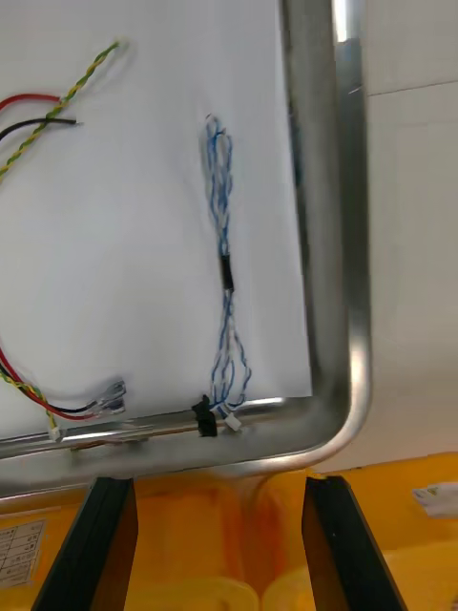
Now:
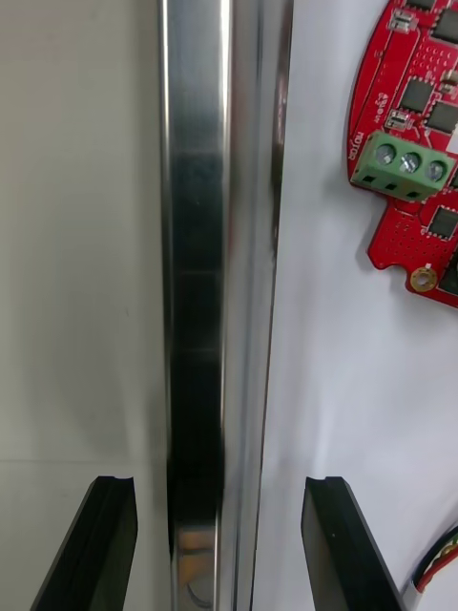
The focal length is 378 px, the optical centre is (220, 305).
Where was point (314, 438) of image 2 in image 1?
out of view
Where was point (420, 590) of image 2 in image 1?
out of view
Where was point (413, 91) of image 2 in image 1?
out of view
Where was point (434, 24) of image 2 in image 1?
out of view
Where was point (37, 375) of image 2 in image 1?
out of view
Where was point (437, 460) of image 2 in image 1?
out of view
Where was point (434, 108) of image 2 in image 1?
out of view
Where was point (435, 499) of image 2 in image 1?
out of view
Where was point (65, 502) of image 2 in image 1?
out of view
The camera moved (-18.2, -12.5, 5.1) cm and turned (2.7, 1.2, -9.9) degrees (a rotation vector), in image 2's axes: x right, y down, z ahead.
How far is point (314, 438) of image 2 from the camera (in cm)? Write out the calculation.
Same point in image 1: out of view, so can't triangulate
Depth by eye ≈ 10.8 cm
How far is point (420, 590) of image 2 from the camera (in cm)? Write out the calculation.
Same point in image 1: out of view, so can't triangulate
Depth by eye ≈ 12.7 cm
